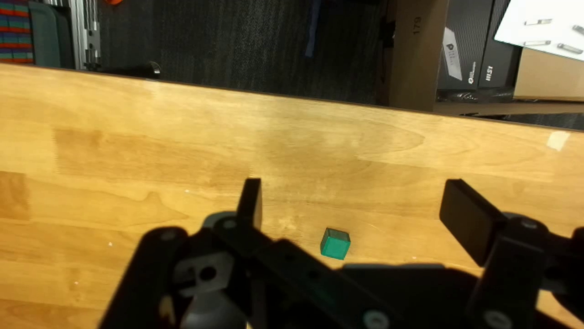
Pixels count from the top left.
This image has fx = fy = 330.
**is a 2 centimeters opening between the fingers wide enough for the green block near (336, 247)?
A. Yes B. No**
B. No

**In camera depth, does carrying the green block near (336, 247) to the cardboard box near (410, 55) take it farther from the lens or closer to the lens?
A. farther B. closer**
A. farther

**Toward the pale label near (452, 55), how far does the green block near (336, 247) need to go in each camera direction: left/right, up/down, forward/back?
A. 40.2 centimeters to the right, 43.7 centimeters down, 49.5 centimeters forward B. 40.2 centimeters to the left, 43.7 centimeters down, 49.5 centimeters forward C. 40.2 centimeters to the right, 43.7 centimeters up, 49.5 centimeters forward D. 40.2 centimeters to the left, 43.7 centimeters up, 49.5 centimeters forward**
C. 40.2 centimeters to the right, 43.7 centimeters up, 49.5 centimeters forward

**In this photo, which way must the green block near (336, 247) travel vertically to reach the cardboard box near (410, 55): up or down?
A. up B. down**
A. up

